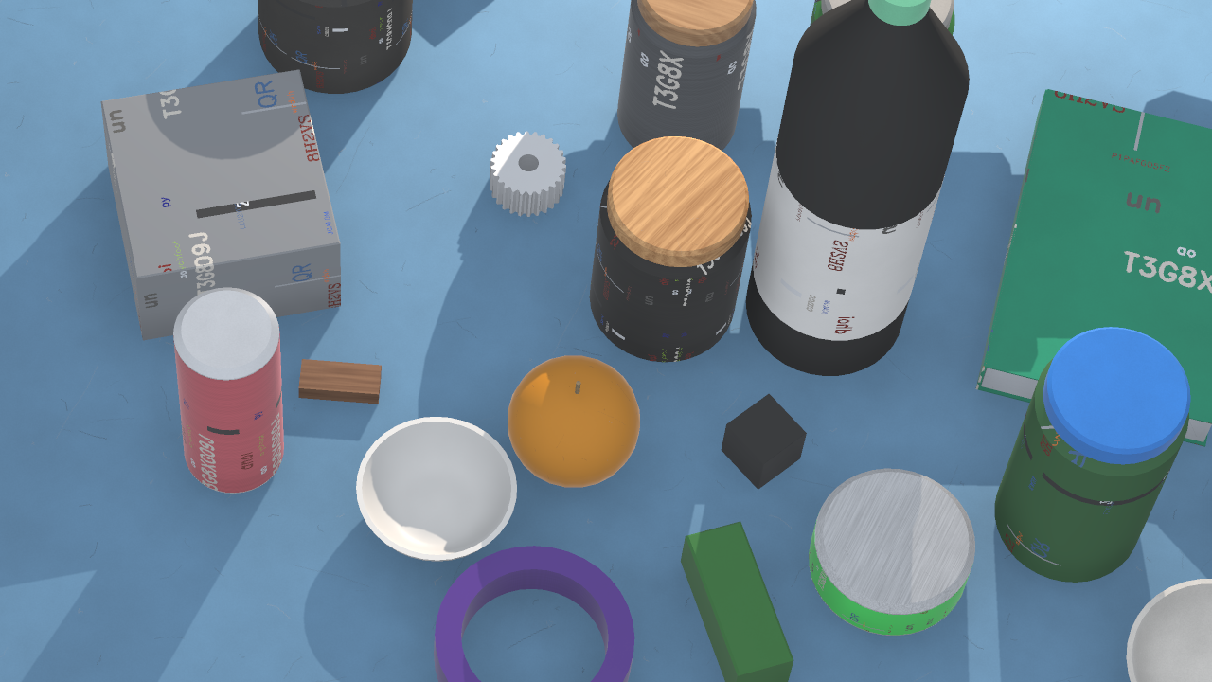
what is distance between the spot at pixel x=474, y=653 and the block seen at x=763, y=441
I need it in cm. Round it. Digits only. 19
What's the distance to the jar seen at x=1093, y=454 from the camera position? I need it in cm. Round it. Digits only. 170
What's the z-distance of the block seen at x=763, y=441 from the camera? I need it in cm. Round it. Digits only. 181
